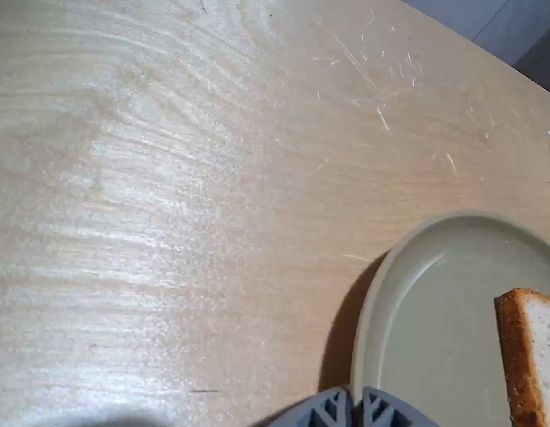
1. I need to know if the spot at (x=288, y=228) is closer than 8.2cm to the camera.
no
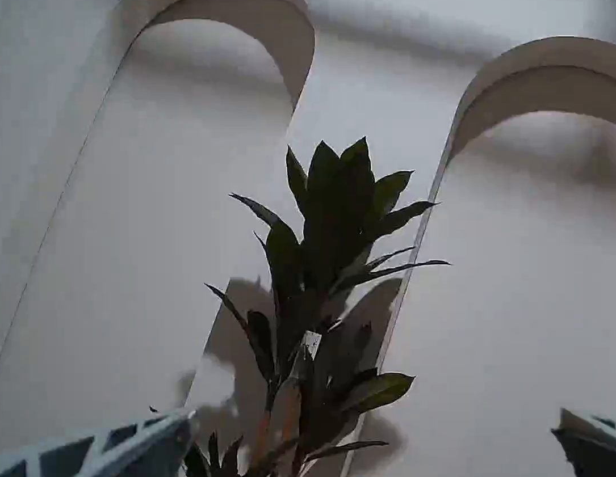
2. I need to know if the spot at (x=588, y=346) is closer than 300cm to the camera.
yes
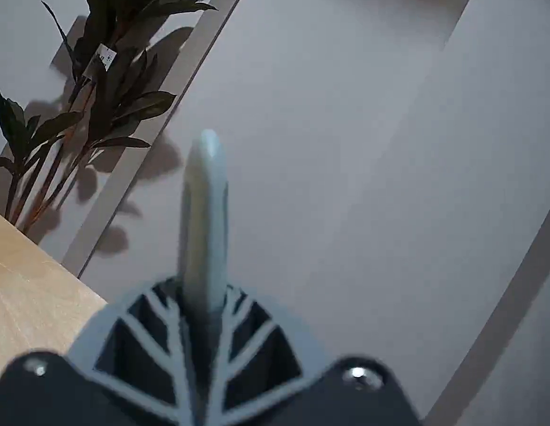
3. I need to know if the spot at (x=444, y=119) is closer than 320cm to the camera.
yes
